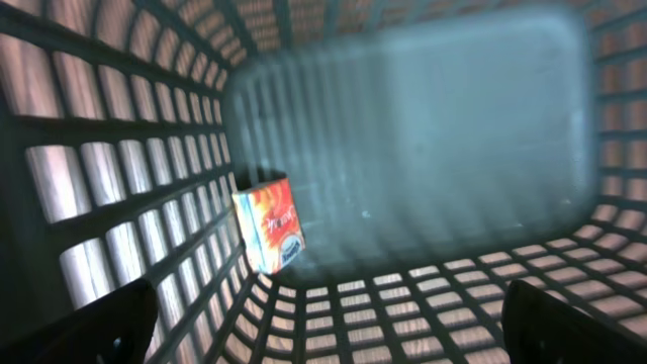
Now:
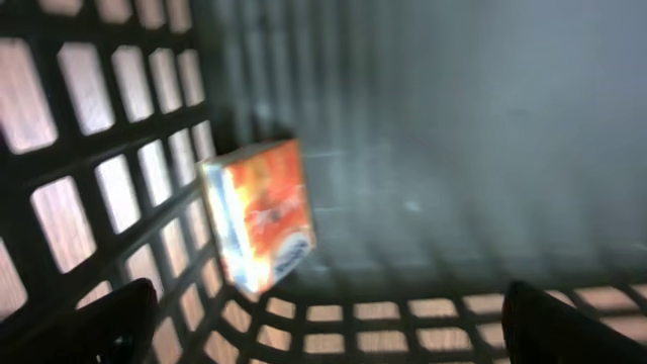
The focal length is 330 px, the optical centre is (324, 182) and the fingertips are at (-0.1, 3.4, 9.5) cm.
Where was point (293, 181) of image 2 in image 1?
[287, 202]
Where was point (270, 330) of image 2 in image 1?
[281, 302]
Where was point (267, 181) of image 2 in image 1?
[273, 202]
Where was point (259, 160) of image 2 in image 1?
[267, 189]
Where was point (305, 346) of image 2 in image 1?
[305, 310]
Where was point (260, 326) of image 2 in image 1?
[275, 299]
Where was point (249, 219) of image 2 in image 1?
[264, 224]
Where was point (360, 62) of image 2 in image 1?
[320, 129]
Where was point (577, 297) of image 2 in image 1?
[479, 261]
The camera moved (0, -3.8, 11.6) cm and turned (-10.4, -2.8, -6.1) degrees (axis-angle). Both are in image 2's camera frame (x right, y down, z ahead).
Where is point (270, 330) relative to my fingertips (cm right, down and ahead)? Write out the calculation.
In image 1: (281, 302)
Lens distortion: small
Without the rotation = (281, 302) rotated by (10.4, 2.8, 6.1) degrees = (290, 233)
Parallax in y = 233 - 330 = -97 px
Pixels from centre = 233 - 182 = 51 px
Depth = (focal length * move down - pixels from centre * move ahead) / parallax = (330 * (-3.8) - 51 * 11.6) / (-97) = (-1254 - 591.6) / (-97) = -1845.6 / (-97) = 19.0 cm
Right of the camera = (x - centre x) * depth / focal length = (270 - 324) * 19.0 / 330 = -3.1 cm
Down from the camera = (y - centre y) * depth / focal length = (330 - 182) * 19.0 / 330 = 8.5 cm
From the fingertips = (right, down, depth) - fingertips = (-3.1, 8.5, 19.0) - (-0.1, 3.4, 9.5) = (-3.0, 5.1, 9.5) cm
Between the fingers? no
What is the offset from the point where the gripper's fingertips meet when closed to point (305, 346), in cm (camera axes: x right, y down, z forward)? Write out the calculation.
In image 1: (305, 310)
Lens distortion: small
Without the rotation = (305, 310) rotated by (10.4, 2.8, 6.1) degrees = (312, 243)
Parallax in y = 243 - 346 = -103 px
Pixels from centre = 243 - 182 = 61 px
Depth = (focal length * move down - pixels from centre * move ahead) / parallax = (330 * (-3.8) - 61 * 11.6) / (-103) = (-1254 - 707.6) / (-103) = -1961.6 / (-103) = 19.0 cm
Right of the camera = (x - centre x) * depth / focal length = (305 - 324) * 19.0 / 330 = -1.1 cm
Down from the camera = (y - centre y) * depth / focal length = (346 - 182) * 19.0 / 330 = 9.4 cm
From the fingertips = (right, down, depth) - fingertips = (-1.1, 9.4, 19.0) - (-0.1, 3.4, 9.5) = (-1.0, 6.0, 9.5) cm
Between the fingers? no
